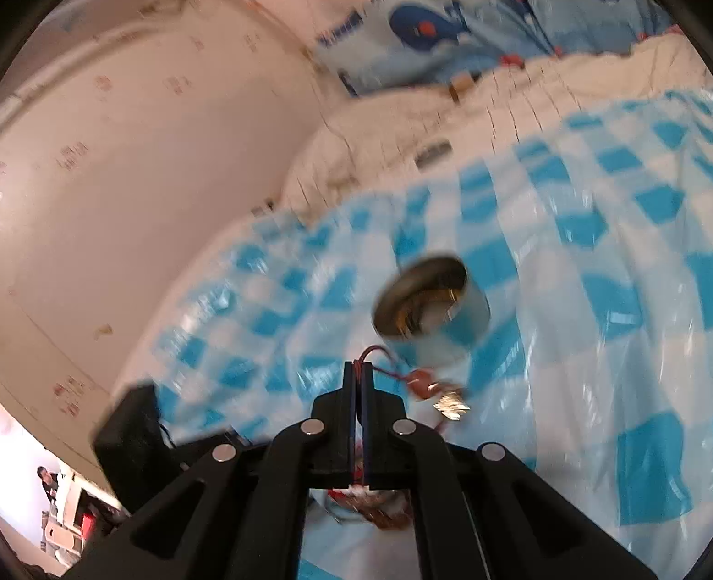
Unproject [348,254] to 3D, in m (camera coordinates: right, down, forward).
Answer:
(-0.010, -0.046, 0.369)

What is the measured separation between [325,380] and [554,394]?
0.811ft

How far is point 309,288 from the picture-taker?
0.421 meters

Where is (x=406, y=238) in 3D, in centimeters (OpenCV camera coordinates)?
(7.4, -7.8, 41.6)

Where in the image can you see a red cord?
[375,355]

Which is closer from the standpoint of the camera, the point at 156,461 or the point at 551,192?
the point at 156,461

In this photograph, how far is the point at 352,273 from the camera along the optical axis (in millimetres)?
349

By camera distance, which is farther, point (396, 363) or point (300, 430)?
point (396, 363)

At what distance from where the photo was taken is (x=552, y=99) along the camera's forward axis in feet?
1.295

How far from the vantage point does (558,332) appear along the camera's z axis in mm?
148

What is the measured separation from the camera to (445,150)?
58.4cm

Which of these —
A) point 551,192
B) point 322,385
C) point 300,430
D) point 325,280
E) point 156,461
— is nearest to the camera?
point 300,430

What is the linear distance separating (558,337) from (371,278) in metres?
0.226

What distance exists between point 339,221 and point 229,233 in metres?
0.301

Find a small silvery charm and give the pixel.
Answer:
(451, 404)

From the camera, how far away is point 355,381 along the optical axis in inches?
4.31

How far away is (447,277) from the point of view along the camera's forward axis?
0.269 metres

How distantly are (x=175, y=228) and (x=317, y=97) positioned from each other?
820mm

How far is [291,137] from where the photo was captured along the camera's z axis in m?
1.081
